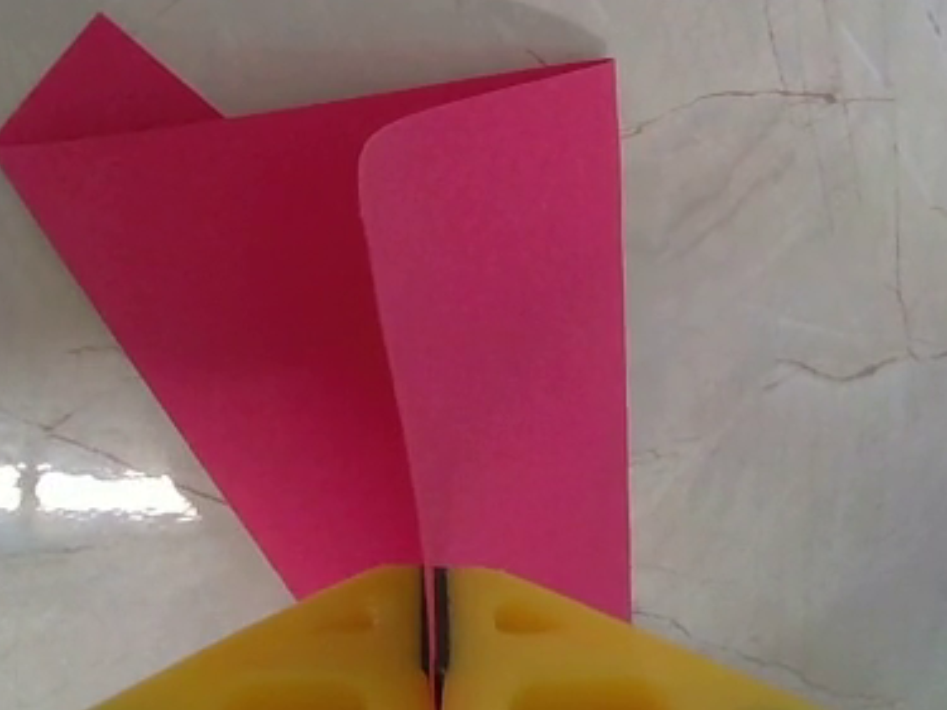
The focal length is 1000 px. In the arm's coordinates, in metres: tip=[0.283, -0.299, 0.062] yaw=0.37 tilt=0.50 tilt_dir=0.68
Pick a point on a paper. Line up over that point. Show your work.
Paper: at (362, 294)
Spot straight below the gripper: (283, 430)
Error right in the picture ≈ 0.011 m
Error up in the picture ≈ 0.017 m
Picture right, in the arm's axes = (cos(yaw), sin(yaw)) = (cos(0.37), sin(0.37)) = (0.932, 0.362)
Picture up, in the arm's axes = (-sin(yaw), cos(yaw)) = (-0.362, 0.932)
Move = error right × picture right + error up × picture up = 0.011 × (0.932, 0.362) + 0.017 × (-0.362, 0.932) = (0.004, 0.020) m
New position = tip + move = (0.283, -0.299) + (0.004, 0.020) = (0.287, -0.279) m
Length of the move = √(0.004² + 0.020²) = 0.02040 m
Lined up before moving (within 0.02 m)? 0.02040 ≥ 0.02, so no
